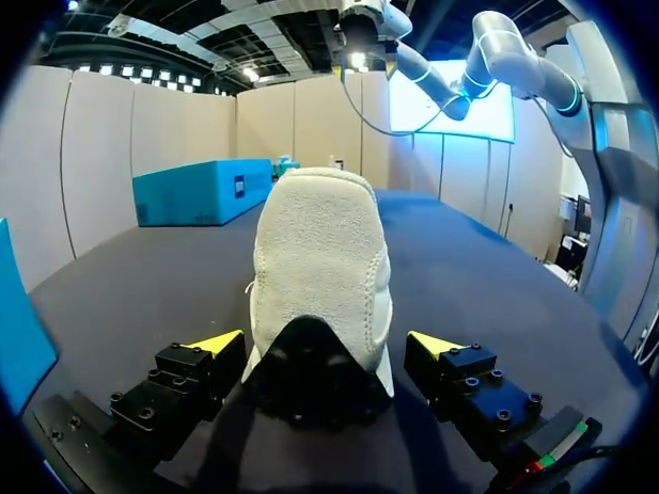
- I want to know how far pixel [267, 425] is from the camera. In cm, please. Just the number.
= 9.3
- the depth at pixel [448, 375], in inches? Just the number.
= 2.4
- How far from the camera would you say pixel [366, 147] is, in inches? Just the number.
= 82.4
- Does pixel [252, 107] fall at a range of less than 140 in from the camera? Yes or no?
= Yes.
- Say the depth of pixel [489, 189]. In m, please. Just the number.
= 1.855
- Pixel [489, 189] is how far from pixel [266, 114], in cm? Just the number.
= 264.1
